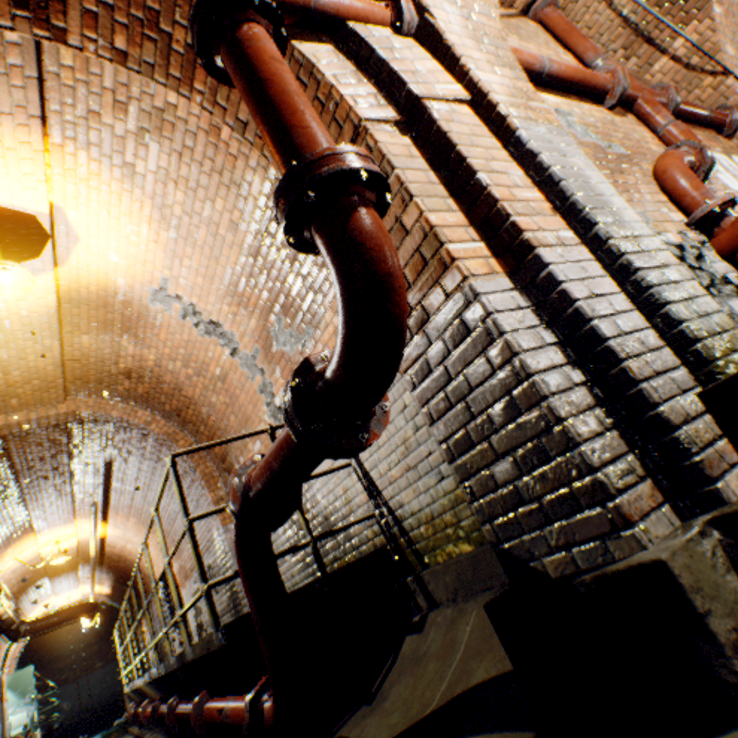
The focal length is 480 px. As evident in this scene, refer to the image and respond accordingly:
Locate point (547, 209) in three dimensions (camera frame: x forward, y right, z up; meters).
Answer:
(2.22, 0.84, 0.76)

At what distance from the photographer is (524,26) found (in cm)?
455

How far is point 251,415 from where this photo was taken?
5.91m

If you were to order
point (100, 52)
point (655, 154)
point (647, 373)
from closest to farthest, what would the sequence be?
point (647, 373) < point (100, 52) < point (655, 154)

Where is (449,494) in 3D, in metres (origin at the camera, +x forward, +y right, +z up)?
(3.33, 0.54, -0.83)

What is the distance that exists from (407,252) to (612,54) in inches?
209

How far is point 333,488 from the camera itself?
4661 mm

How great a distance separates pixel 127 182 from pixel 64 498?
8.64 metres

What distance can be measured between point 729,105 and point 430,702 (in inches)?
266

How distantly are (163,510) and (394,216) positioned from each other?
403 inches

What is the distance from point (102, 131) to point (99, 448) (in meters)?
6.67

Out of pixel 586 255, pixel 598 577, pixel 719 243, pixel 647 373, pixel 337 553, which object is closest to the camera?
pixel 598 577

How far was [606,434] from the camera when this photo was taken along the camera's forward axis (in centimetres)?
177

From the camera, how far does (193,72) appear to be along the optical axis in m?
2.69

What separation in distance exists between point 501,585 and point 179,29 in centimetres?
371

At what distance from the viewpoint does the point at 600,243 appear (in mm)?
2155

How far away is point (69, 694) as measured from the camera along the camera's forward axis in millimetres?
23434

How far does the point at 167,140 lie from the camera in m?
3.81

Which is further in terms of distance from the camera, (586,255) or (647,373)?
(586,255)

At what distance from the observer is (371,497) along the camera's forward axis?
13.6 feet

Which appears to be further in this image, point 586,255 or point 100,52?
point 100,52

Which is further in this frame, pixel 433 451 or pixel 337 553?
pixel 337 553

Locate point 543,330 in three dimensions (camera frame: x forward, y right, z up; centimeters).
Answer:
(195, 71, 16)
